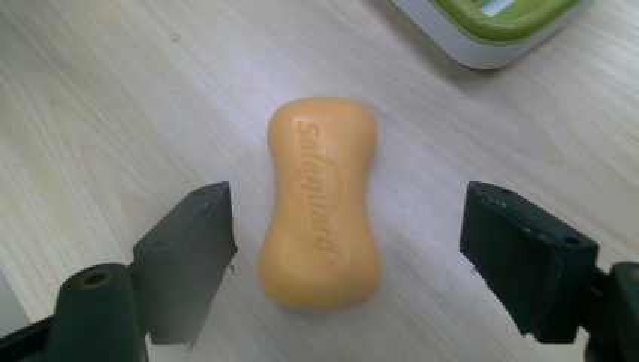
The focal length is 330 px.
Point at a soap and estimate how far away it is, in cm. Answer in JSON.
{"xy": [321, 199], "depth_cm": 13.2}
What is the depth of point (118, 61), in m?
0.200
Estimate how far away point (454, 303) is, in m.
0.145
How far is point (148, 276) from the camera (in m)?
0.066
